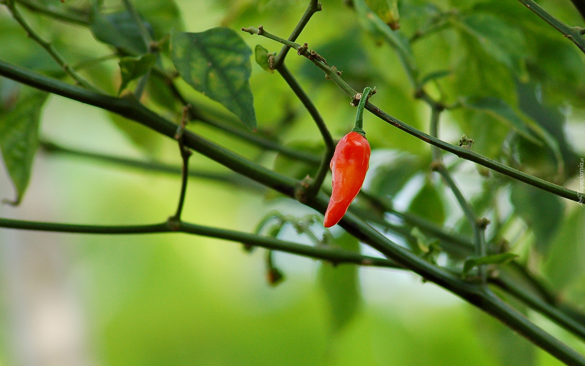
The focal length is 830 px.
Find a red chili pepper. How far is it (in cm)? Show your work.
Pixel: (349, 166)
Opposite edges: (331, 226), (368, 87)
Apparent size = √((368 - 331)² + (226 - 87)²) = 144 px
Real size ≈ 4.2 cm
Depth = focal length × real size / apparent size = 830 × 4.2 / 144 = 24.2 cm
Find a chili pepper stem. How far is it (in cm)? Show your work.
Pixel: (361, 112)
Opposite edges: (358, 133), (366, 87)
Apparent size = √((366 - 358)² + (133 - 87)²) = 47 px
Real size ≈ 1.4 cm
Depth = focal length × real size / apparent size = 830 × 1.4 / 47 = 24.7 cm
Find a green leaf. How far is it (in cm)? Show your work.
Pixel: (218, 69)
Opposite edges: (187, 33), (255, 127)
Apparent size = √((255 - 187)² + (127 - 33)²) = 116 px
Real size ≈ 4.1 cm
Depth = focal length × real size / apparent size = 830 × 4.1 / 116 = 29.3 cm
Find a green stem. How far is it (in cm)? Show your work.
Pixel: (427, 137)
Opposite edges: (242, 29), (577, 200)
Apparent size = √((577 - 242)² + (200 - 29)²) = 376 px
Real size ≈ 10.5 cm
Depth = focal length × real size / apparent size = 830 × 10.5 / 376 = 23.2 cm
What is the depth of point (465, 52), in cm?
36.4
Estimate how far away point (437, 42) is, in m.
0.416
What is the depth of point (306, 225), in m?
0.364
